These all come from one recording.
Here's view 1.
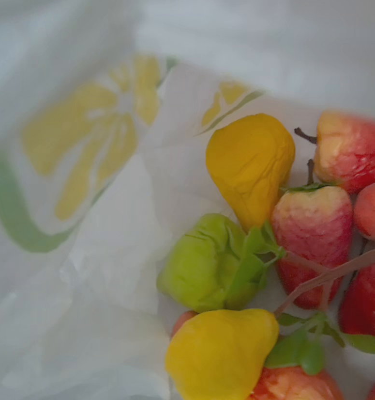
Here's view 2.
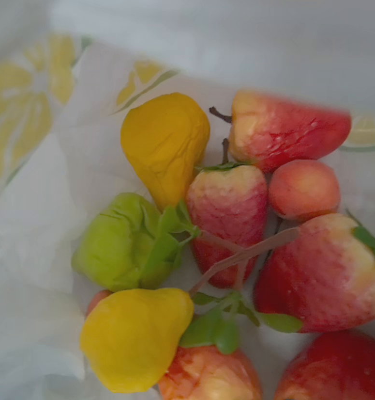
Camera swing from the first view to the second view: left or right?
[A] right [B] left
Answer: [A]
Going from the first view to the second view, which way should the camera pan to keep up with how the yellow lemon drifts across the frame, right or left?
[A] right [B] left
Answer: [B]
